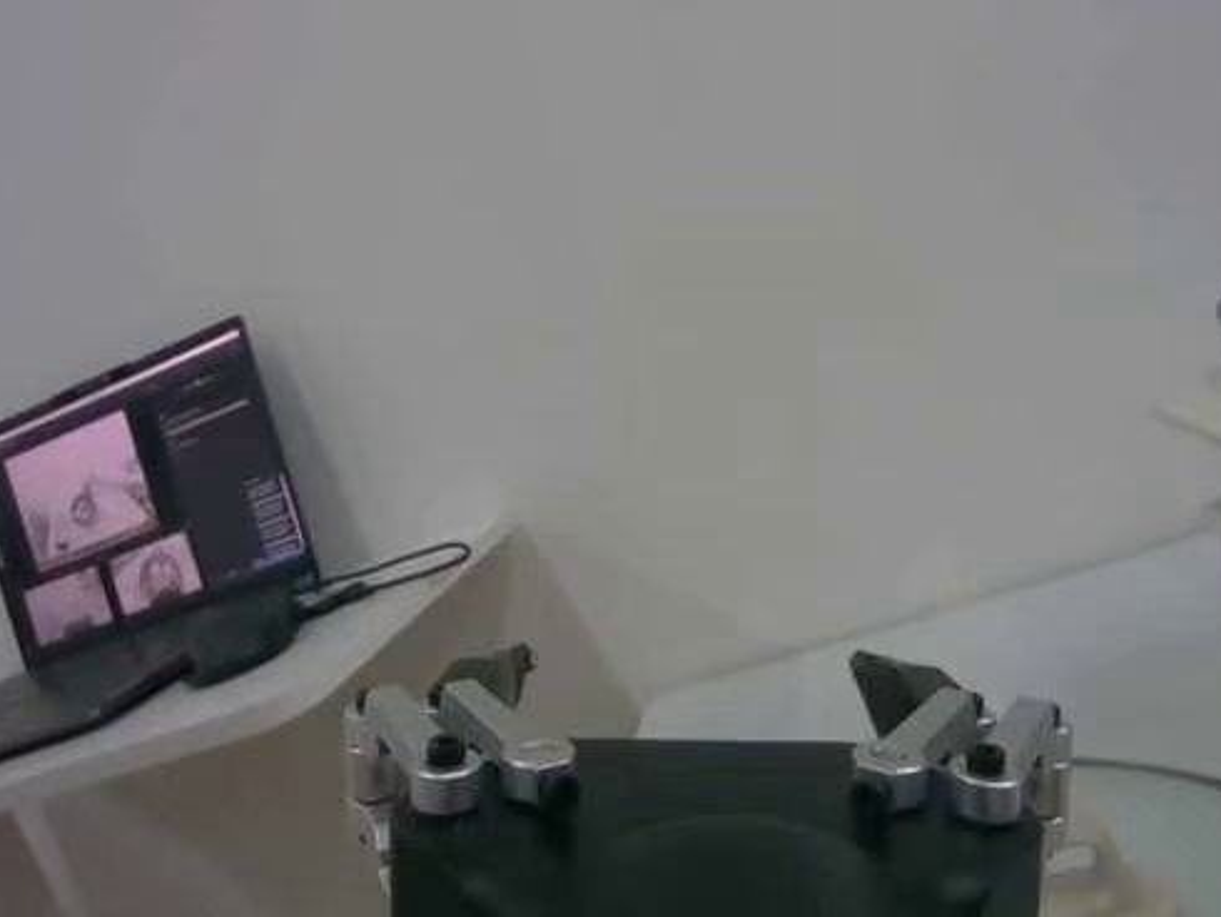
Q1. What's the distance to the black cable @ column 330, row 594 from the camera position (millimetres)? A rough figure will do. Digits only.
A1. 648

